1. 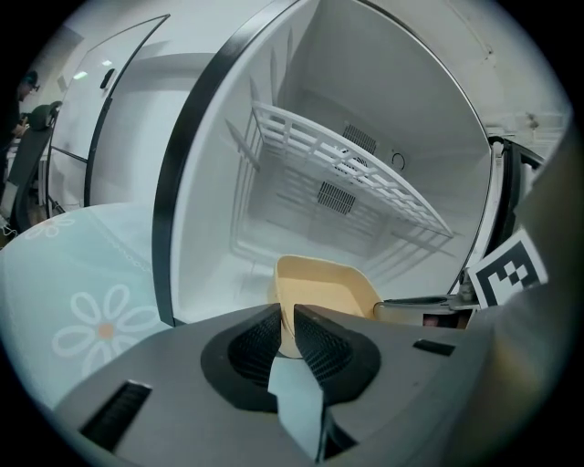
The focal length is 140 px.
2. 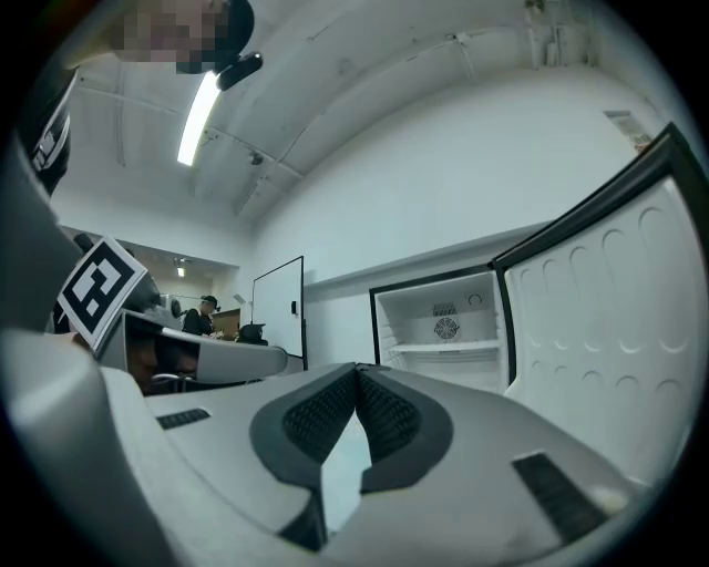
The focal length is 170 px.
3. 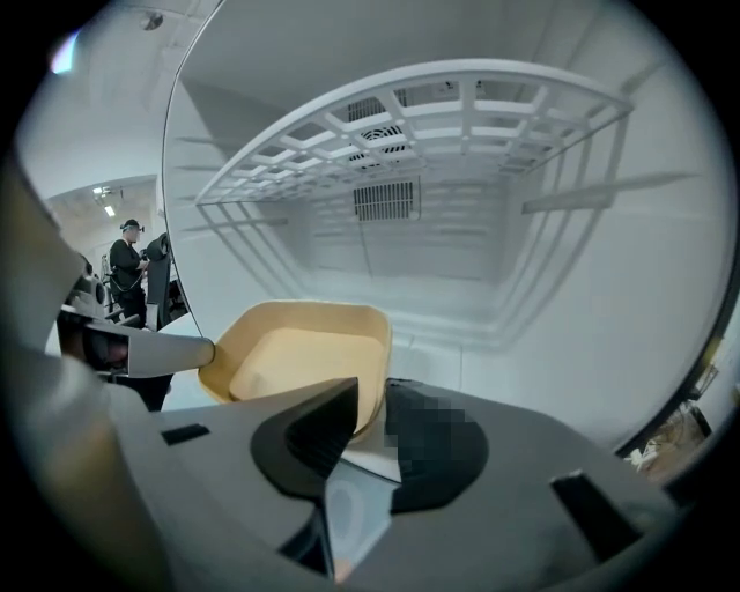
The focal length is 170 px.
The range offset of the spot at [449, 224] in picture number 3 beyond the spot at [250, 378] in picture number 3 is 5.5 cm.
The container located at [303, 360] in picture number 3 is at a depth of 15.3 cm.
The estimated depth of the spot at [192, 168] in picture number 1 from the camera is 6.9 cm.
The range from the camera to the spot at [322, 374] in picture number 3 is 14.4 cm.
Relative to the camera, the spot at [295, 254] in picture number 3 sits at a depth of 30.7 cm.
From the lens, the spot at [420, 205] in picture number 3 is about 20.3 cm away.
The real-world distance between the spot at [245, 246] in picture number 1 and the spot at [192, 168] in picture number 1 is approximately 23.5 cm.
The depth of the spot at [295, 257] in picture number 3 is 30.8 cm.
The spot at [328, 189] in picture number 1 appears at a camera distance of 28.3 cm.
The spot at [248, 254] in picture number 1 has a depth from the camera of 28.1 cm.
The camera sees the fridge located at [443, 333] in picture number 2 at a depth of 58.1 cm.
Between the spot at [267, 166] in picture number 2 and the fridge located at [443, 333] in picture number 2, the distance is 267.4 cm.
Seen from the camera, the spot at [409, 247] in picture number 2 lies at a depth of 102.0 cm.
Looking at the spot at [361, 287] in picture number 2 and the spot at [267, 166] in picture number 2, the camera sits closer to the spot at [361, 287] in picture number 2.
